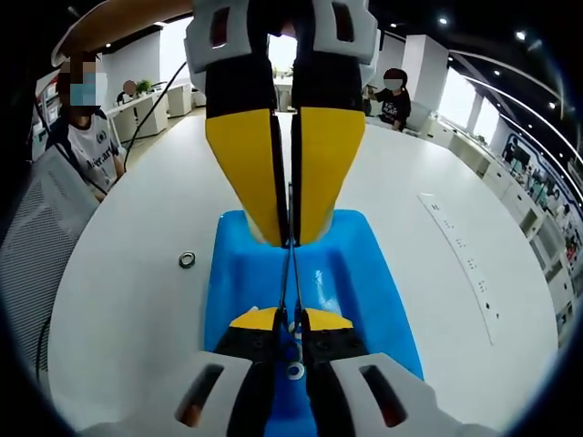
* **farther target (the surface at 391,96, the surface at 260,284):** The surface at 391,96.
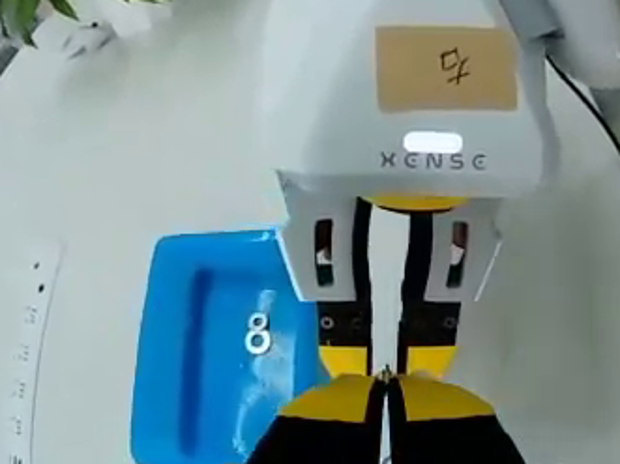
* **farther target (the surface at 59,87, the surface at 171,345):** The surface at 59,87.
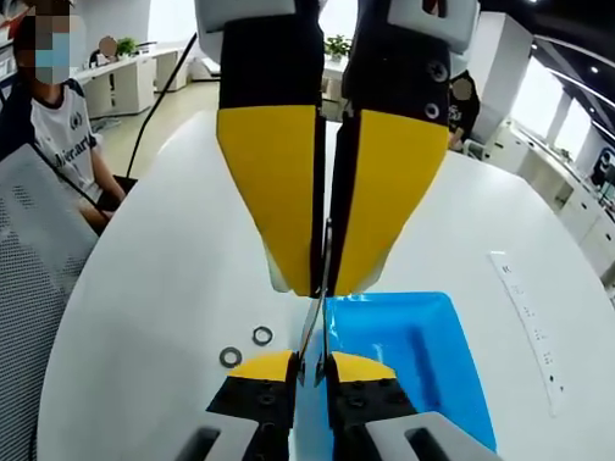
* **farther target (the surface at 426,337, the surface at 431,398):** The surface at 426,337.
